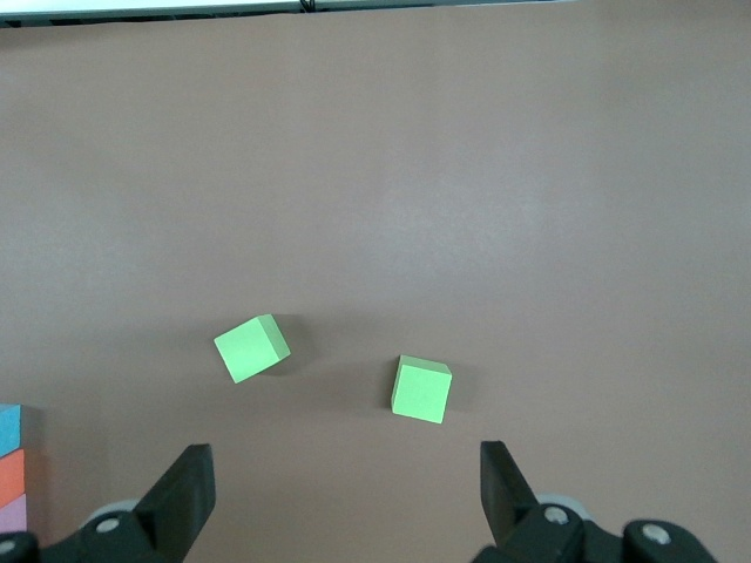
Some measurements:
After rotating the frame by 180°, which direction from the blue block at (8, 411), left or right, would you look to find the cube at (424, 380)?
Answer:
left
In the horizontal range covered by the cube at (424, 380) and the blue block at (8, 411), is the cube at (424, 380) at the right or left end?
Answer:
right
